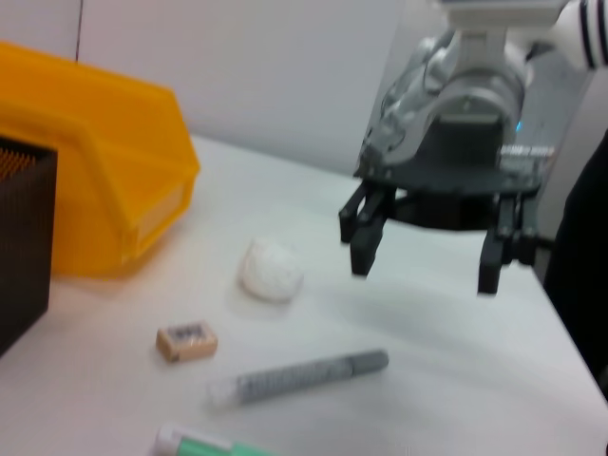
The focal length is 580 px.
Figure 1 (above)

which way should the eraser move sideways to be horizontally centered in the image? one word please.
right
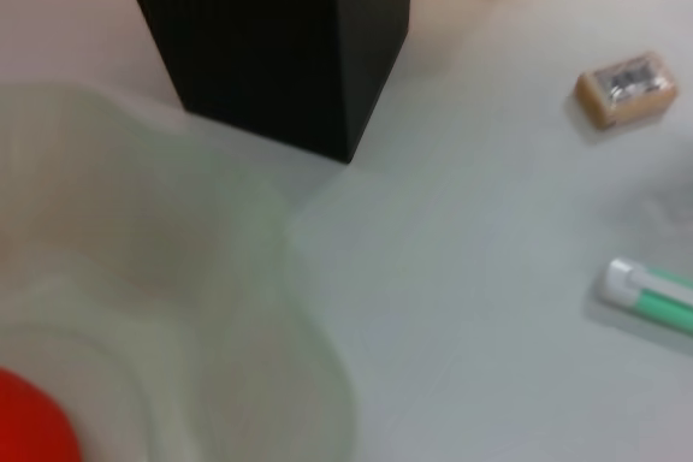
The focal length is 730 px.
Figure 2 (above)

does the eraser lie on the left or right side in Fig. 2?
right
